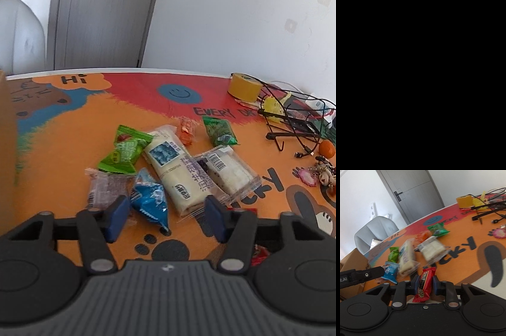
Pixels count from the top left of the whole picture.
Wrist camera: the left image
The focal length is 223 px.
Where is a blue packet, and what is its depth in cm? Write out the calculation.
Location: (151, 202)
Endpoints: (141, 213), (164, 191)
Size in the image = √((164 - 141)² + (213 - 191)²) = 32 px
True size ≈ 2.9 cm
Distance from the camera = focal length × true size / size in the image = 223 × 2.9 / 32 = 20.2 cm
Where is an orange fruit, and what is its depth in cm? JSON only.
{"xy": [328, 147], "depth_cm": 39.5}
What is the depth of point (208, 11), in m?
1.118
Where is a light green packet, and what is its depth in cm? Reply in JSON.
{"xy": [126, 150], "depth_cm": 24.0}
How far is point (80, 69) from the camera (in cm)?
45.1
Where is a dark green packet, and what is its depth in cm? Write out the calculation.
Location: (219, 133)
Endpoints: (207, 135), (230, 125)
Size in the image = √((230 - 207)² + (135 - 125)²) = 25 px
True size ≈ 3.8 cm
Distance from the camera = focal length × true size / size in the image = 223 × 3.8 / 25 = 33.9 cm
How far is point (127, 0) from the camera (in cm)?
154.9
